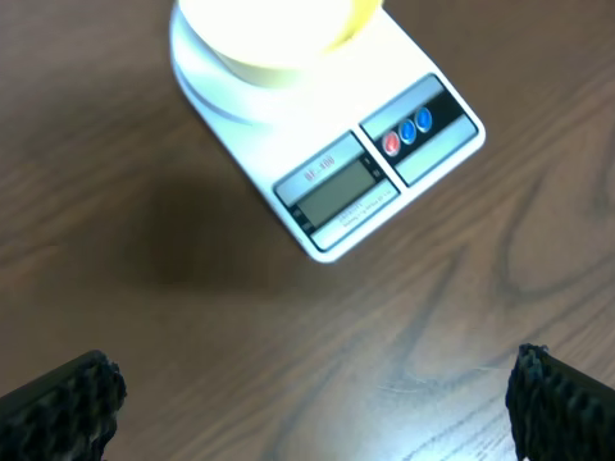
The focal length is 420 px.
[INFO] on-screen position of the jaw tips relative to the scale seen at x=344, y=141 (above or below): Below
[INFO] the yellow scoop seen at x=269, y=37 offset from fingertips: Left 3.1 cm, then up 6.6 cm, then forward 22.9 cm
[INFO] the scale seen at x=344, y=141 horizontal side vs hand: Right
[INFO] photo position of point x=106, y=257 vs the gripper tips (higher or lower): Higher
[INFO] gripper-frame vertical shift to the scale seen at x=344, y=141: Up 0.3 cm
